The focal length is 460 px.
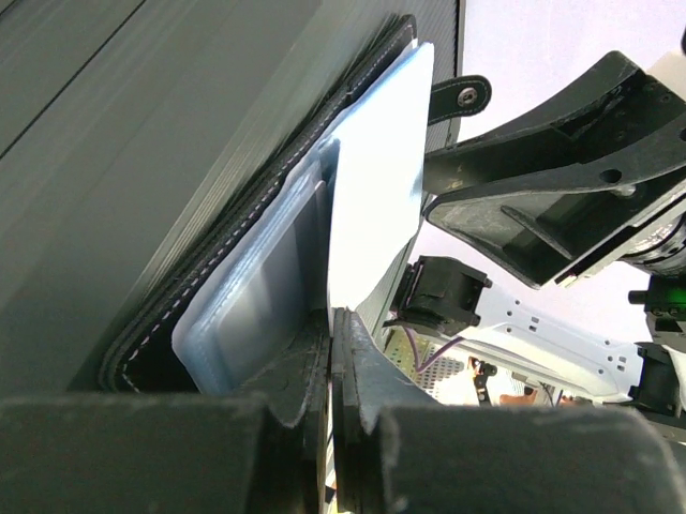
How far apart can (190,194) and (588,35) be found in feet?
2.453

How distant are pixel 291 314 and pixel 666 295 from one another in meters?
0.283

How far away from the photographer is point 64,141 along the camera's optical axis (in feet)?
0.294

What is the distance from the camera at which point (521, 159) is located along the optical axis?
0.231 meters

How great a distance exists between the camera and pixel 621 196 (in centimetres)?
20.7

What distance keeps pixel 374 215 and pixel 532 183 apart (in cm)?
8.4

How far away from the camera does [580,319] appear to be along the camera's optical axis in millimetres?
762

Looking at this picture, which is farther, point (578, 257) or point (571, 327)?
point (571, 327)

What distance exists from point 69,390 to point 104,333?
10mm

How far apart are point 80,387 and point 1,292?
2.0 centimetres

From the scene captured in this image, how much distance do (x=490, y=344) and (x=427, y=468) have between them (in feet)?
1.838

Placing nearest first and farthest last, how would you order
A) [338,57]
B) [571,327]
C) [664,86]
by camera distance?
[338,57] → [664,86] → [571,327]

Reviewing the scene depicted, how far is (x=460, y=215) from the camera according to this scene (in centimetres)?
21.0

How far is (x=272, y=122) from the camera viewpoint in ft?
0.360

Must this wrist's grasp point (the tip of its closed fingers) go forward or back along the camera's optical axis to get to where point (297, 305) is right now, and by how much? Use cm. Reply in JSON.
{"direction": "back", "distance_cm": 2.6}

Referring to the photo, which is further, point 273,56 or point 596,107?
point 596,107

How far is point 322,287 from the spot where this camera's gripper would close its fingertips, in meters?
0.018

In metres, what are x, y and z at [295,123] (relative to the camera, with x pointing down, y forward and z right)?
(-0.035, 0.120, -0.012)

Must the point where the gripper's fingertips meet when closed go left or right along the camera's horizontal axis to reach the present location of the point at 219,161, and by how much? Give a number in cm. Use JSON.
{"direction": "left", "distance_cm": 2.3}

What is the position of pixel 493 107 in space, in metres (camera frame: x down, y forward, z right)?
(-0.240, 0.741, 0.241)

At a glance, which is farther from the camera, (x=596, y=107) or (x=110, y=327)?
(x=596, y=107)

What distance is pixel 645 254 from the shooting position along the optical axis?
0.250 meters

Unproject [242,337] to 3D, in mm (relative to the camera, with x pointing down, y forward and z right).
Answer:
(18, 100, -22)

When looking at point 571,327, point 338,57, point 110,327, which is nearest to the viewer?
point 110,327

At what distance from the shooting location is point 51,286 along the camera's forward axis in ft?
0.246

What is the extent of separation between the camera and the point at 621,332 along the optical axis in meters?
0.742

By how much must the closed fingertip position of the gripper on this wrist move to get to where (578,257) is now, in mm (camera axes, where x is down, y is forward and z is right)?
(-20, 71, 115)
